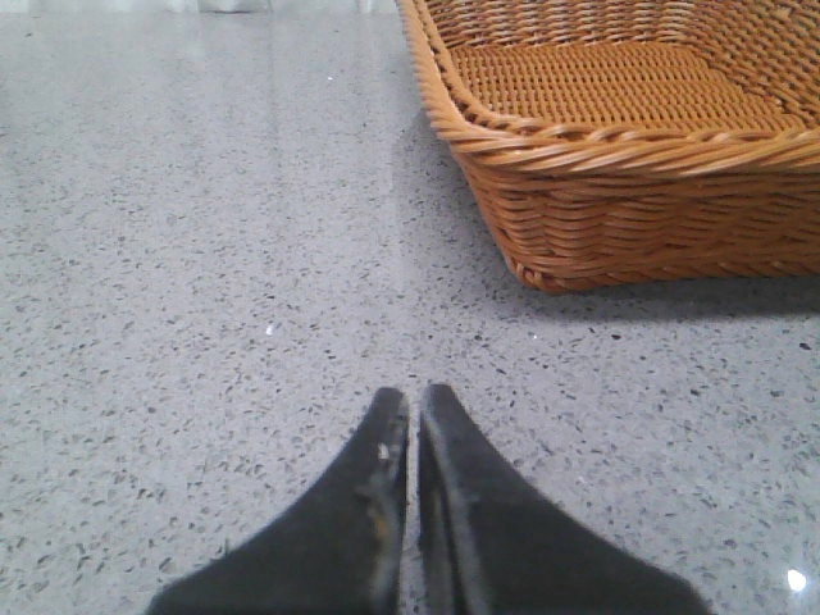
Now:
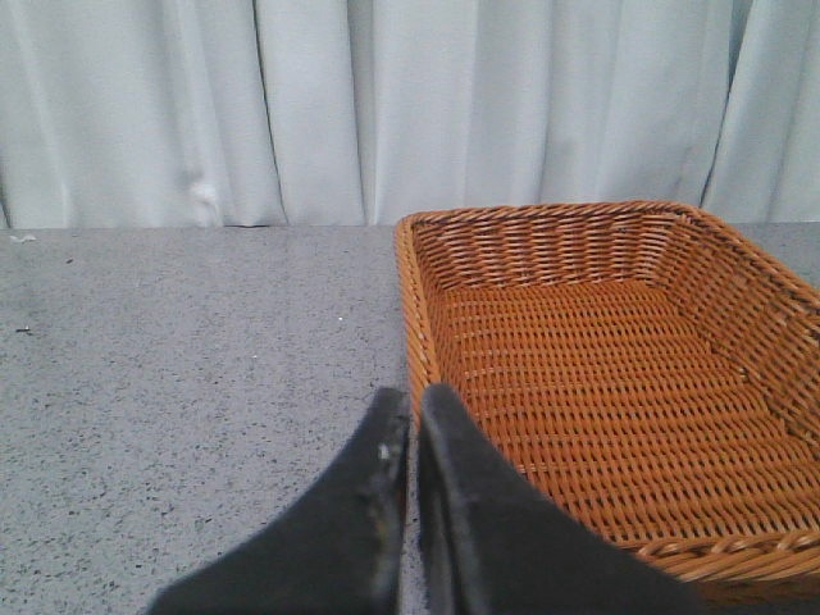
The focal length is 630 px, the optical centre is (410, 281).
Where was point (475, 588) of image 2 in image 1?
on the gripper
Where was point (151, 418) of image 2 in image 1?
[121, 147]
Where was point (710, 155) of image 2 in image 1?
out of view
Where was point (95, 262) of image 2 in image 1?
[57, 36]
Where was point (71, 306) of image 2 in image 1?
[31, 68]
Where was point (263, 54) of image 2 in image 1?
out of view
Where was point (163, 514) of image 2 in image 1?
[135, 215]
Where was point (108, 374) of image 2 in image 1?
[72, 116]
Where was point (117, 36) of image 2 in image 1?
out of view
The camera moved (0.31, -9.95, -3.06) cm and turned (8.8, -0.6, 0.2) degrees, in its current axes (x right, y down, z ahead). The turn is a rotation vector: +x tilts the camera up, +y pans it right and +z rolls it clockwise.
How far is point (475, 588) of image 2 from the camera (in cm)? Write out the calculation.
Same point in image 1: it moves with the camera, so can't triangulate
Depth: about 5.4 cm
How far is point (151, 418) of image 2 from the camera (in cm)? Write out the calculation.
Same point in image 1: (121, 147)
Lens distortion: small
With the camera's turn undone = (121, 147) rotated by (-8.8, 0.6, -0.2) degrees = (134, 247)
Shift in y = 247 - 418 = -171 px
Pixels from centre = 247 - 281 = -34 px
Depth = (focal length * move down - pixels from centre * move ahead) / shift = (630 * (-9.95) - (-34) * (-3.06)) / (-171) = (-6268.5 - 104.04) / (-171) = -6372.54 / (-171) = 37.3 cm
